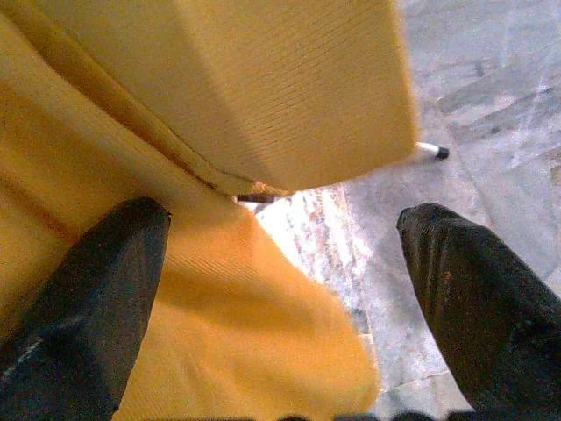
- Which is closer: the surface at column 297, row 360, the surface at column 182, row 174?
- The surface at column 182, row 174
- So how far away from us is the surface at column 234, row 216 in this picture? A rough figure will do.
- 12 cm
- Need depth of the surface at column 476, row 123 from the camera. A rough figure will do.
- 89 cm
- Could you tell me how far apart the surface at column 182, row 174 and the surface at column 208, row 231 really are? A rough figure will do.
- 2 cm
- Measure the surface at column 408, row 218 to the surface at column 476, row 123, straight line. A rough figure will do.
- 95 cm
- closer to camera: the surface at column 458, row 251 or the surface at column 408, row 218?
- The surface at column 458, row 251
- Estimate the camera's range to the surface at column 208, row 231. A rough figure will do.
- 11 cm
